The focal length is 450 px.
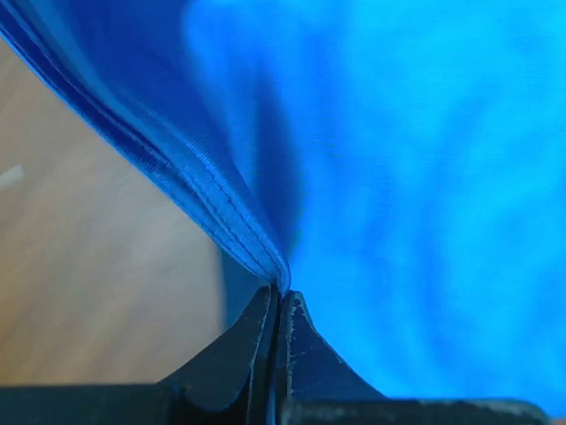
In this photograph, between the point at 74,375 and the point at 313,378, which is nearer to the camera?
the point at 313,378

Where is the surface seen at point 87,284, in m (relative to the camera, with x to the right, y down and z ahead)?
(-0.090, 0.033, 0.212)

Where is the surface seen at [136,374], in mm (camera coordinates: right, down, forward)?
(-72, 80, 223)

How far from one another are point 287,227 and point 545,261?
0.12 meters

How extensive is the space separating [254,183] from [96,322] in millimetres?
103

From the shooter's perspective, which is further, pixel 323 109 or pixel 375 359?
pixel 375 359

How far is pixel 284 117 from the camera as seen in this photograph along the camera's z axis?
0.623 feet

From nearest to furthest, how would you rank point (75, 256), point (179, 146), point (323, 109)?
1. point (179, 146)
2. point (323, 109)
3. point (75, 256)

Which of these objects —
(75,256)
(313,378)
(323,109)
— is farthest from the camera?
(75,256)

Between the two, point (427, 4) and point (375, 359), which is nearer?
point (427, 4)

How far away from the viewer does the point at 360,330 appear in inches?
8.33

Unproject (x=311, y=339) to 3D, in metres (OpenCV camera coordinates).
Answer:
(0.006, 0.028, 0.097)

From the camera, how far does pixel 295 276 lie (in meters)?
0.20

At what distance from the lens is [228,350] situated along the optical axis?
0.299 ft

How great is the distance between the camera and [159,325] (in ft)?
0.71

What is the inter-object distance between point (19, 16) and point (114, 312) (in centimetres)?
12.8

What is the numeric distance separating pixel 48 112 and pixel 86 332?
102mm

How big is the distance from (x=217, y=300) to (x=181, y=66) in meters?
0.10

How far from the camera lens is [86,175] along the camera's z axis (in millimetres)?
200

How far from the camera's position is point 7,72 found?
190mm

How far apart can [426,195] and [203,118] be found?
10.1 cm

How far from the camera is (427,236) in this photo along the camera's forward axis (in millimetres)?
201

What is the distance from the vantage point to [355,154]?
0.19 m
